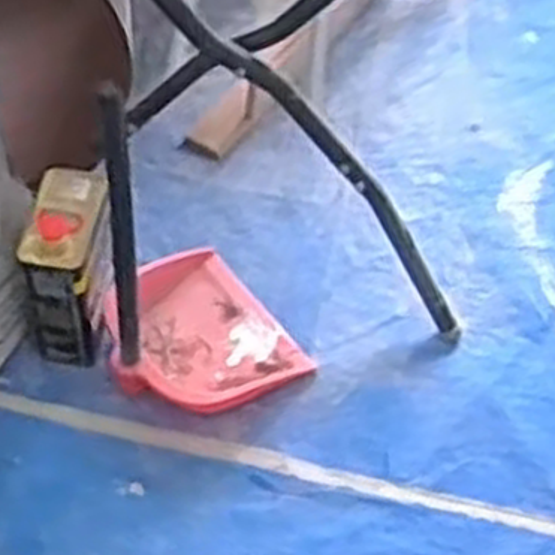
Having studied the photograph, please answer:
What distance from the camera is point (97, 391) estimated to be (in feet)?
5.567

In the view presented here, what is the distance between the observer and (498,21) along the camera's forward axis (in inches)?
87.15

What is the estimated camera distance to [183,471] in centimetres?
162.8

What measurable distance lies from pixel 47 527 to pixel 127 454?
155 millimetres

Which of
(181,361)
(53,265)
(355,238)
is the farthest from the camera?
(355,238)

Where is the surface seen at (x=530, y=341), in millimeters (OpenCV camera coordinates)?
(381, 98, 1794)

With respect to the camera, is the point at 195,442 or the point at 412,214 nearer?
the point at 195,442

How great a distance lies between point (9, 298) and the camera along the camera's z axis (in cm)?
165.7

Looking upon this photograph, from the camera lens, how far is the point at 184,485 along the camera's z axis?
5.299 ft

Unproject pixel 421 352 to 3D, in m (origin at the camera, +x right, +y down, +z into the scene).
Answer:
(0.217, 0.113, 1.789)

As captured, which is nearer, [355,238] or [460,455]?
[460,455]

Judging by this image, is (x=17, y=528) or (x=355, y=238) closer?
(x=17, y=528)

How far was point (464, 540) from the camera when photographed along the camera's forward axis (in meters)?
1.589

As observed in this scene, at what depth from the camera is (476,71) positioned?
2.174 metres

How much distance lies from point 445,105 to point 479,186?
0.189m

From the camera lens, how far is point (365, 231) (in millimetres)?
1924

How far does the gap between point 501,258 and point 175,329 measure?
0.531 m

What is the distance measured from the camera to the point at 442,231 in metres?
1.915

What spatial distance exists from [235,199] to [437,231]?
0.333m

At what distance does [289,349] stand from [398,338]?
168mm

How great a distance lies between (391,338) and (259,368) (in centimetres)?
21.1

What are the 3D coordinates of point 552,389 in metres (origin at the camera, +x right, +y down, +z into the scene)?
(0.404, 0.165, 1.742)

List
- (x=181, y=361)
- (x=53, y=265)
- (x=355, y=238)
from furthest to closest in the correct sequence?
1. (x=355, y=238)
2. (x=181, y=361)
3. (x=53, y=265)
